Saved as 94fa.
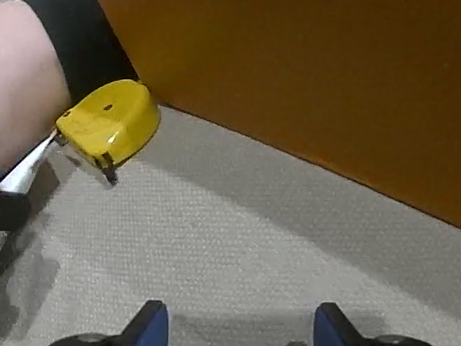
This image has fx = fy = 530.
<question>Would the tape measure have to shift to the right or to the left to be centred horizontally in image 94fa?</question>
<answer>Right.</answer>
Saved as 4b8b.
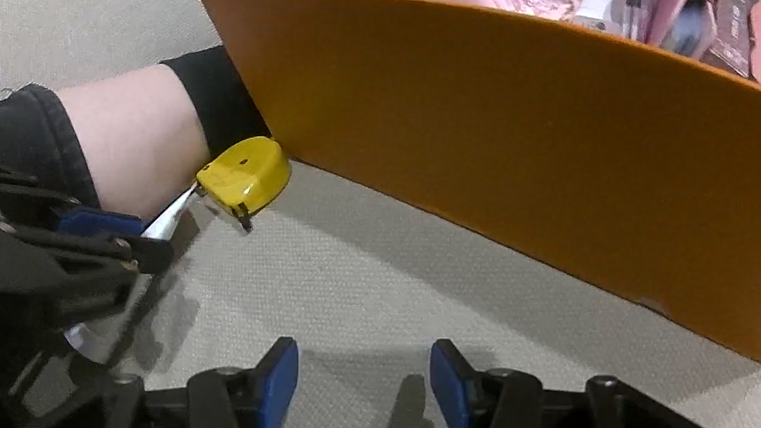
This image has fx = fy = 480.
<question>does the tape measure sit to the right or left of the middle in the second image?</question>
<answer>Left.</answer>
